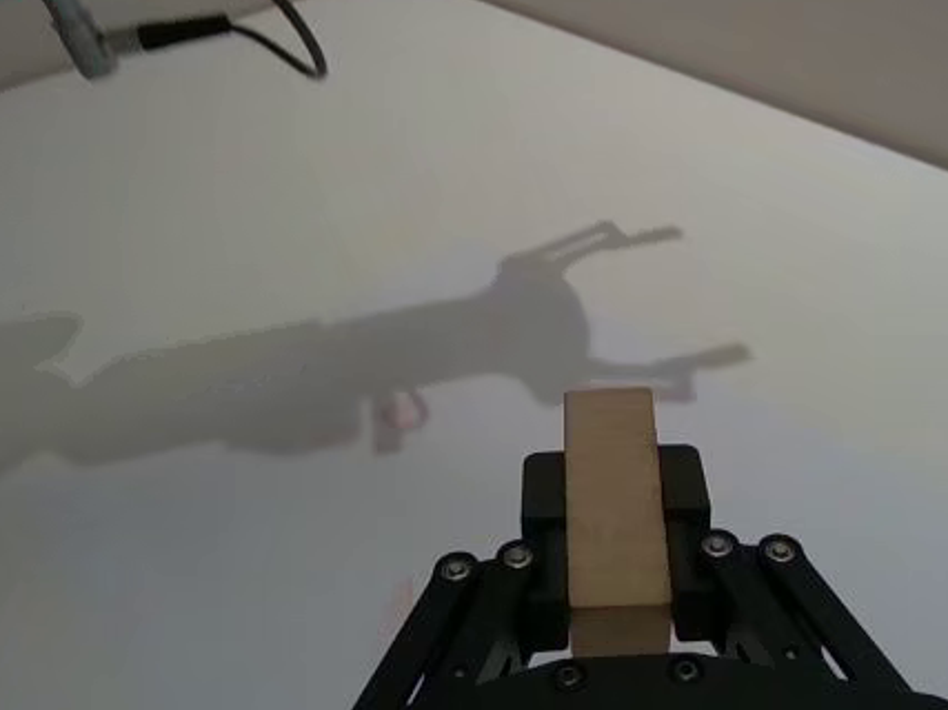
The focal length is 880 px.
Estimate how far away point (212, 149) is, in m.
0.504
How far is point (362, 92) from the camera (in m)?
0.554
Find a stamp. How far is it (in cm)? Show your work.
Location: (613, 518)
Edges: (566, 522), (666, 519)
Size in the image = sqrt((666 - 566)**2 + (522 - 519)**2) = 100 px
True size ~ 1.7 cm
Distance = focal length * true size / size in the image = 880 * 1.7 / 100 = 15.0 cm
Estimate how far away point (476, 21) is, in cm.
64.5
